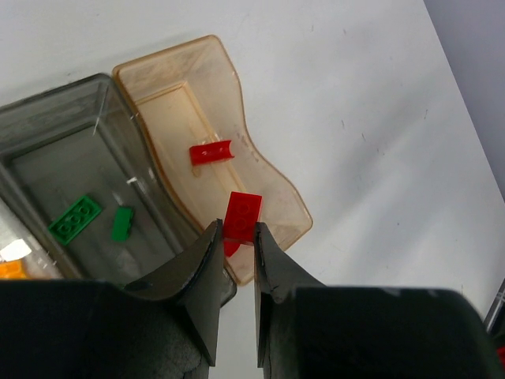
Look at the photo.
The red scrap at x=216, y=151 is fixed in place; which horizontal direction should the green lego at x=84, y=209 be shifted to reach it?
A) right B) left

A

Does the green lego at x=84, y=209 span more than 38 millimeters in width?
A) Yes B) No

B

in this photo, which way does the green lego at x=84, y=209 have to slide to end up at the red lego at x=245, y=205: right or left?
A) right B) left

A

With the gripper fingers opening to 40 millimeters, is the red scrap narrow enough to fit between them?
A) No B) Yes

B

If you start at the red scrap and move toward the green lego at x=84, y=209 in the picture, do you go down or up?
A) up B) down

B

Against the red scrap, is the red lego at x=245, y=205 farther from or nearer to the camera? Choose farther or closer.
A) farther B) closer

B

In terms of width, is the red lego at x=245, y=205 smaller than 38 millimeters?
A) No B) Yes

B

